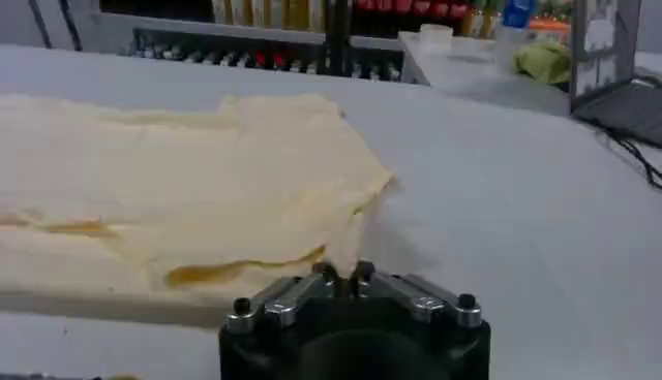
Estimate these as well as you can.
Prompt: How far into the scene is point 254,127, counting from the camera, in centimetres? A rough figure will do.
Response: Roughly 46 cm.

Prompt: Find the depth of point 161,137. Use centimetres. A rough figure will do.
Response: Its depth is about 42 cm.

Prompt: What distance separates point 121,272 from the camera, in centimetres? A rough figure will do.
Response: It's about 25 cm away.

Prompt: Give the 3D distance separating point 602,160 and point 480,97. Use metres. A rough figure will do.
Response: Estimated: 0.25 m.

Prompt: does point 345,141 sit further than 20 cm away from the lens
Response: Yes

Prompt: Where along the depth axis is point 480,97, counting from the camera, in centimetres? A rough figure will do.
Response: Close to 66 cm.

